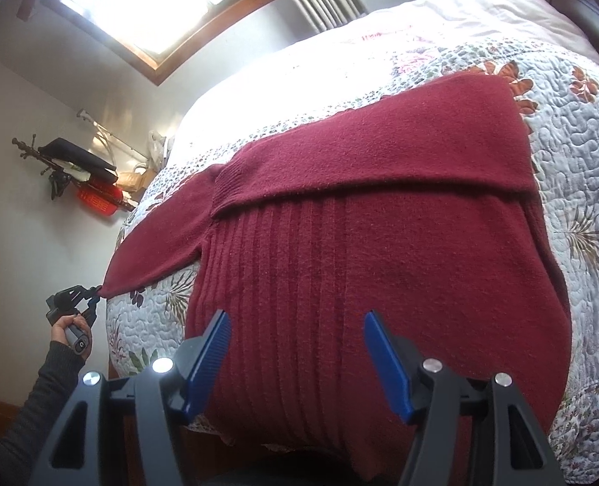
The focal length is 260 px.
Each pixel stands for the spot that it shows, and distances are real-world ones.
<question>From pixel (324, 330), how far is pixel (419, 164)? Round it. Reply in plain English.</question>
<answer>The real-world distance between pixel (324, 330) and pixel (419, 164) is approximately 18cm.</answer>
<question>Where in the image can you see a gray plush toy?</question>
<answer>I don't see any gray plush toy in this image.</answer>
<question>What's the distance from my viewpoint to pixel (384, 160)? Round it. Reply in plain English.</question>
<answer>Pixel (384, 160) has a depth from the camera of 24cm.</answer>
